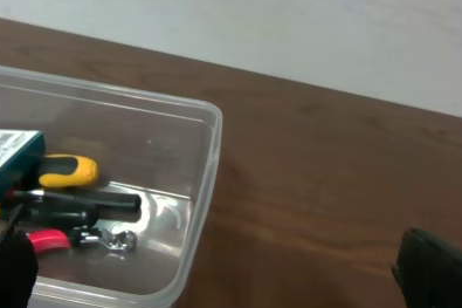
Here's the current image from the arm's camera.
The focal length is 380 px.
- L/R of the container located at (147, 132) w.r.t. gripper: left
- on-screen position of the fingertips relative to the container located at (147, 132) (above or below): below
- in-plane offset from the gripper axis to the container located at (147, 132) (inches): left: 2.3, then down: 2.9
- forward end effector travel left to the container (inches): 8.8
